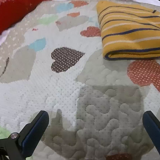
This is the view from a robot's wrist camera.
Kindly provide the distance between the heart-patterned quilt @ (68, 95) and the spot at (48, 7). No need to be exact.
Looks like 50 centimeters.

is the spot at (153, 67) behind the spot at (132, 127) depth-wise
Yes.

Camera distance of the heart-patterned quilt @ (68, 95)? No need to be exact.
16 centimeters.

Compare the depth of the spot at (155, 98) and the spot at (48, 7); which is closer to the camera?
The spot at (155, 98) is nearer the lens.

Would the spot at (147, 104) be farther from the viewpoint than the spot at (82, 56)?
No.

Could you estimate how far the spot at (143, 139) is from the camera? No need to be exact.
The spot at (143, 139) sits about 11 centimeters away.

